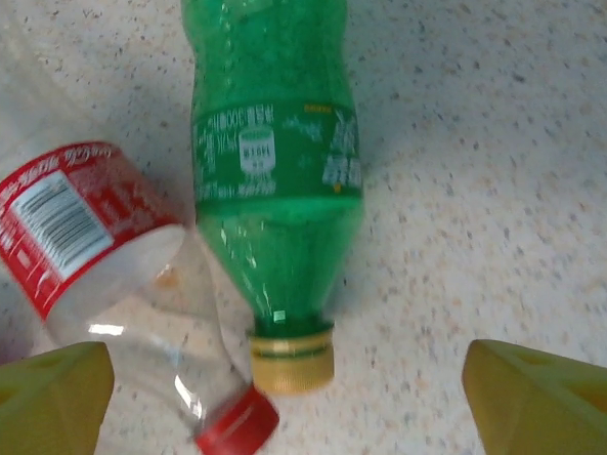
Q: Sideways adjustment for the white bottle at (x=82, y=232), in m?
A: 0.068 metres left
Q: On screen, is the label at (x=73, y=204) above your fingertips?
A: yes
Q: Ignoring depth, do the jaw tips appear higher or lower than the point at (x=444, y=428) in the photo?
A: higher
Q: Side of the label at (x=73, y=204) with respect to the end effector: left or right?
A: left
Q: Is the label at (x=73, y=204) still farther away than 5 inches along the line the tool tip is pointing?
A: no
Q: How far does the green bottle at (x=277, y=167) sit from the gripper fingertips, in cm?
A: 5.5 centimetres
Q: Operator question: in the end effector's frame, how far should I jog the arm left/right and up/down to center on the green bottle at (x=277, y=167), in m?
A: 0.003 metres left; 0.031 metres up
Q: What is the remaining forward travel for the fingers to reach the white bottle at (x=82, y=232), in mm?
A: 48 millimetres
